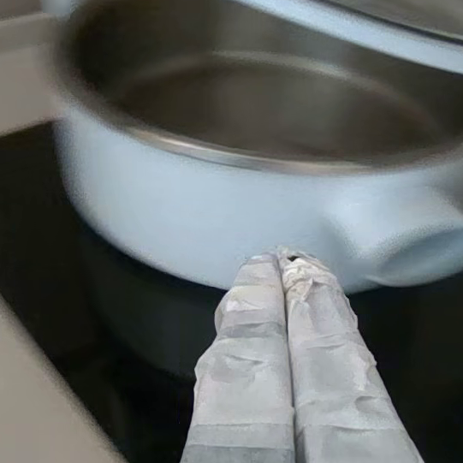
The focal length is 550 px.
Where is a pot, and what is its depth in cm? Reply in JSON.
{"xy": [339, 127], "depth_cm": 51.4}
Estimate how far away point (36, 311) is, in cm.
36.2
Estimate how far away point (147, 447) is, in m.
0.300
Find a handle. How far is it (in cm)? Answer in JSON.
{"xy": [415, 240], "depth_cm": 29.4}
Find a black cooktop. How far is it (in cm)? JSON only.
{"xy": [115, 317], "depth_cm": 36.1}
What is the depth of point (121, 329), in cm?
35.4
